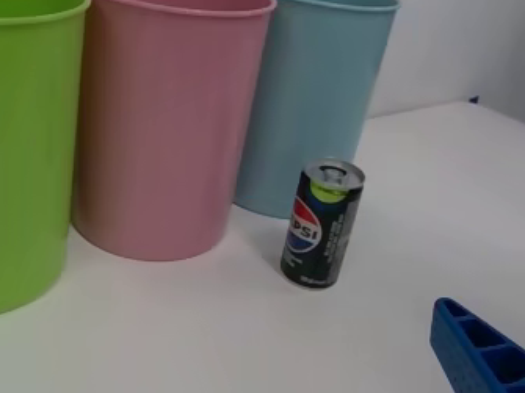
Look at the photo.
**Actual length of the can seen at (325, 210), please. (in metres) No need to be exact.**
0.11m.

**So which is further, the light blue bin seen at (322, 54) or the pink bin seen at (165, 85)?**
The light blue bin.

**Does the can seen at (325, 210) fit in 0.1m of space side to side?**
Yes.

